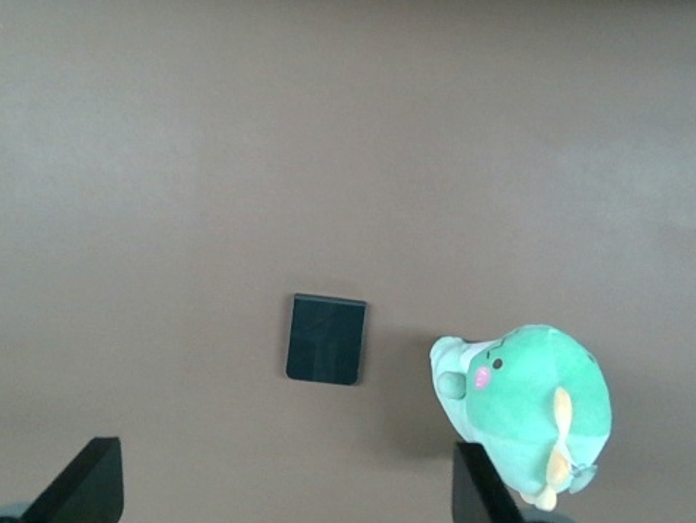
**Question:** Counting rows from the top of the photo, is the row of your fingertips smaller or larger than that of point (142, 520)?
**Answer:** The row number is smaller for the fingertips.

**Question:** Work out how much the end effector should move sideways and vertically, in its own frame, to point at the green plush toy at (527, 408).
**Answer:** You'd move 15.1 cm right and 7.7 cm down.

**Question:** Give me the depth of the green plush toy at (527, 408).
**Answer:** Maybe 39.2 cm.

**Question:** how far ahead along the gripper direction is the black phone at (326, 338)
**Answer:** It's 39.3 cm.

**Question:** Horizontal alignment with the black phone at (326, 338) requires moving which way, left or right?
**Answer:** It's right for the black phone at (326, 338).

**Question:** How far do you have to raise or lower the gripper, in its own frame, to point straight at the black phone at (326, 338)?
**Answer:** Move the gripper 7.5 cm down.

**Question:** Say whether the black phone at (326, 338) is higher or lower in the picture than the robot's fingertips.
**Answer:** In the picture, the black phone at (326, 338) appears higher than the robot's fingertips.

